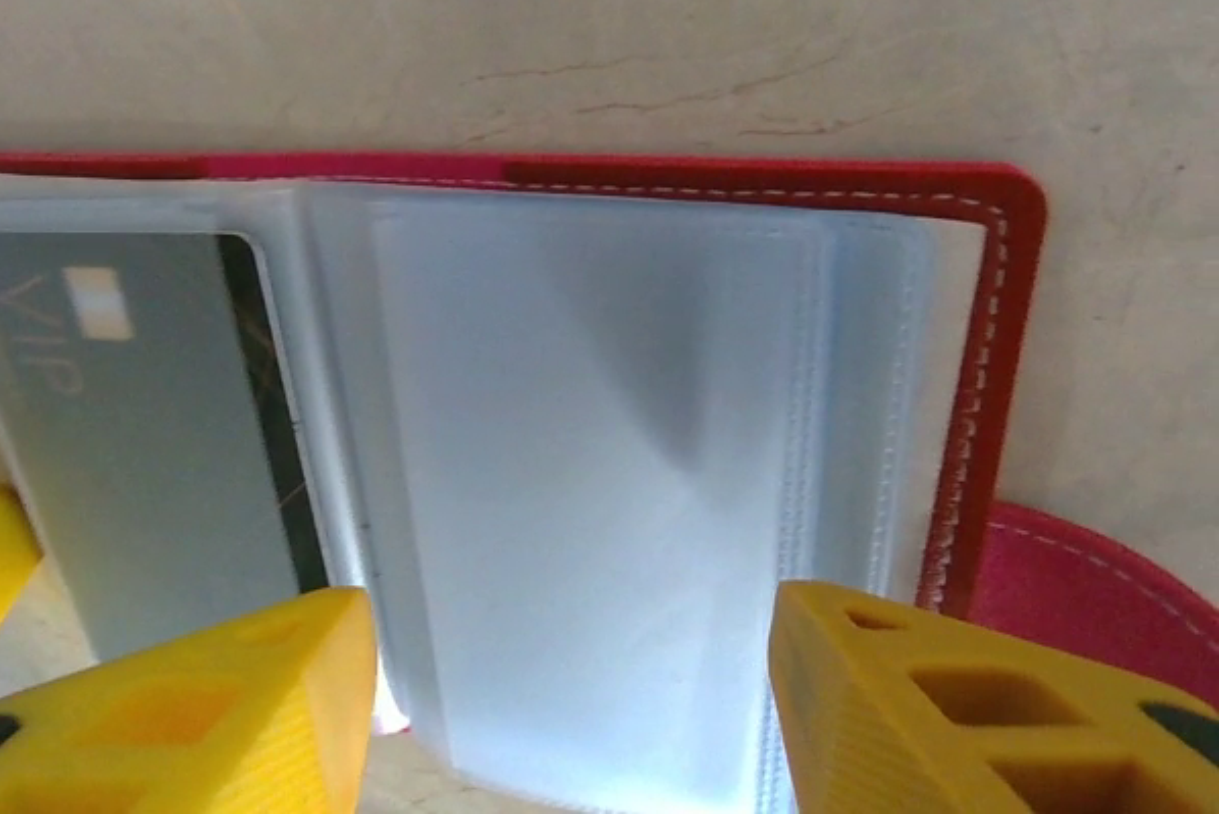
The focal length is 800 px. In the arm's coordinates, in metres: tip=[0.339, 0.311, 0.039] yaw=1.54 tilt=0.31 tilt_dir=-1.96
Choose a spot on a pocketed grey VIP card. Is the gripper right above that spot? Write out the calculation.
Pocketed grey VIP card: pixel (121, 345)
Where the gripper would land: (600, 556)
Offset right in the picture ≈ -0.070 m
Offset up in the picture ≈ 0.025 m
Picture right, in the arm's axes = (cos(yaw), sin(yaw)) = (cos(1.54), sin(1.54)) = (0.031, 1.000)
Picture up, in the arm's axes = (-sin(yaw), cos(yaw)) = (-1.000, 0.031)
Move = offset right × picture right + offset up × picture up = -0.070 × (0.031, 1.000) + 0.025 × (-1.000, 0.031) = (-0.027, -0.069) m
Goal = tip + move = (0.339, 0.311) + (-0.027, -0.069) = (0.312, 0.242) m
Distance to move = √((-0.027)² + (-0.069)²) = 0.074 m
Lined up (within 0.02 m)? 0.074 ≥ 0.02, so no
